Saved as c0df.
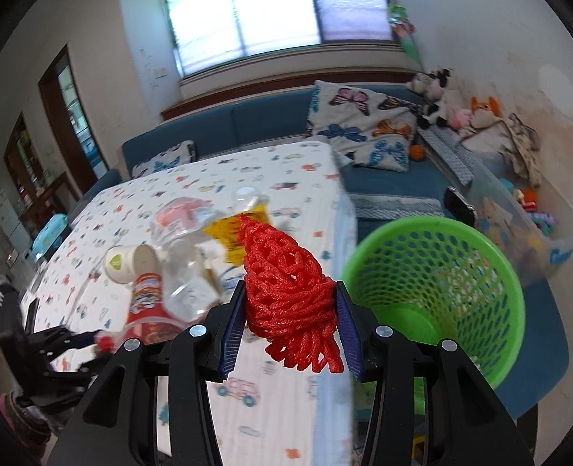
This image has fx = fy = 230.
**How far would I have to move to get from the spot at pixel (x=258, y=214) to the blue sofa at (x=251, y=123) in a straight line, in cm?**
~114.6 centimetres

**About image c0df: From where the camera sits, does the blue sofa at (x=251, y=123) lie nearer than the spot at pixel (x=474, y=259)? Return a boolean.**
False

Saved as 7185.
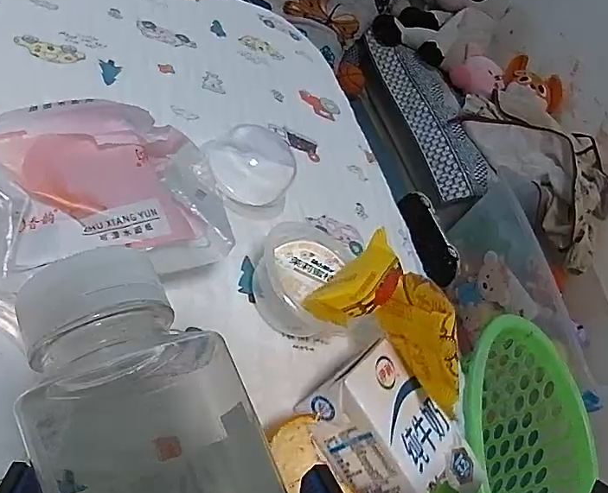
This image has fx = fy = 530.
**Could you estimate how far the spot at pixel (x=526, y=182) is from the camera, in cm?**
~101.4 centimetres

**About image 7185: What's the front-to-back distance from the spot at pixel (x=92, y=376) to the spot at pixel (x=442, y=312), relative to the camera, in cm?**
~14.5 centimetres

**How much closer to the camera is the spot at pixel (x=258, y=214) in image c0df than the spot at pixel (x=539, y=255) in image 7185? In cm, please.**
53.3 centimetres

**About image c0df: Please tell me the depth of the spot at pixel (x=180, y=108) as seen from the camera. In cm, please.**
~147.1 centimetres

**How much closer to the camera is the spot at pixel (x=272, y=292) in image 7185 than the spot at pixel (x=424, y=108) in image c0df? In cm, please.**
67.7 centimetres

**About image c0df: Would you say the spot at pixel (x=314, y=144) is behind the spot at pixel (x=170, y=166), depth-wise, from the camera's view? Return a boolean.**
False

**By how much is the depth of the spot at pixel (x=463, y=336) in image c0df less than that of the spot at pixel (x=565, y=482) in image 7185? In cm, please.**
21.7 centimetres

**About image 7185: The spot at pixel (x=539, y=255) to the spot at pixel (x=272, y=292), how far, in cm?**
~68.8 centimetres

